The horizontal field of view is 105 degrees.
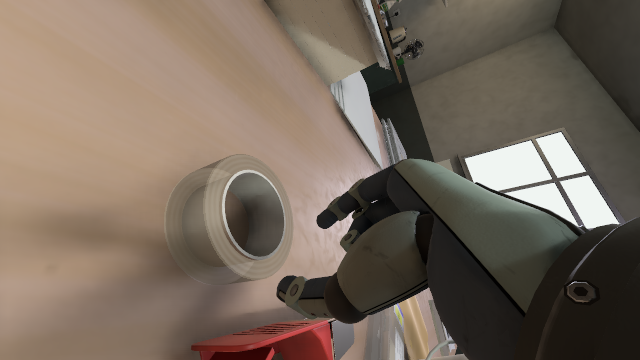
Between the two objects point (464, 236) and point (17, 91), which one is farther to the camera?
point (17, 91)

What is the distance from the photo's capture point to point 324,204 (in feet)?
1.513

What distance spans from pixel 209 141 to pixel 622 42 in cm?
417.8

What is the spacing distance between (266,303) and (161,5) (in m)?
0.328

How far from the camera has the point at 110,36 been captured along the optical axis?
19.6cm

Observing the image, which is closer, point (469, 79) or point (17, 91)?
point (17, 91)

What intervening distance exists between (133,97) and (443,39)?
14.268ft

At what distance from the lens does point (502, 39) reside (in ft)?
11.875

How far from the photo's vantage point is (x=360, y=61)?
2.041 ft

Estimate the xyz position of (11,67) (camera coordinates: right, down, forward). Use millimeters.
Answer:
(-177, -65, 141)

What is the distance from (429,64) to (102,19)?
14.875ft

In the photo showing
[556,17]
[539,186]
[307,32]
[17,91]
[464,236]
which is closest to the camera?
[464,236]

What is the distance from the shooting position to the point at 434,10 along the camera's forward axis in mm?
3188

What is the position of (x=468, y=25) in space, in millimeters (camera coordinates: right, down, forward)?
(2053, -2136, 3396)

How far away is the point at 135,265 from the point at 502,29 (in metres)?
4.810

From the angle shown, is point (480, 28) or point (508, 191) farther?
point (480, 28)

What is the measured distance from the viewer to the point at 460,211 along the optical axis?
6.8cm

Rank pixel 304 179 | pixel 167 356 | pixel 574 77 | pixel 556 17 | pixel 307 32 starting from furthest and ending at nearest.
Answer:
1. pixel 556 17
2. pixel 574 77
3. pixel 307 32
4. pixel 304 179
5. pixel 167 356

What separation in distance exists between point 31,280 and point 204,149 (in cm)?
15.0

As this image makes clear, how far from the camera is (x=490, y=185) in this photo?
10.346ft

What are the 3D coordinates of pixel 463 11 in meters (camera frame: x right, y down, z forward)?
(1.883, -2.211, 3.224)

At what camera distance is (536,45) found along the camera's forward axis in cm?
352.5

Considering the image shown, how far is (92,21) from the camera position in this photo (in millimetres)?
187
